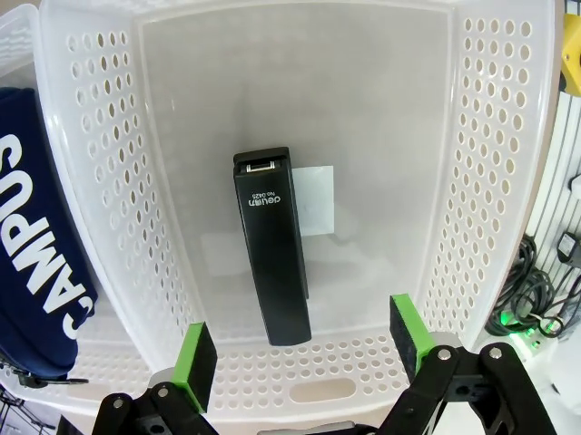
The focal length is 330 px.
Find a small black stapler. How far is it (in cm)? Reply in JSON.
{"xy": [272, 246], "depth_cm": 17.5}
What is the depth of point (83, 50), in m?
0.108
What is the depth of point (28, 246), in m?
0.160
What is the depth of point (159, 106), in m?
0.172
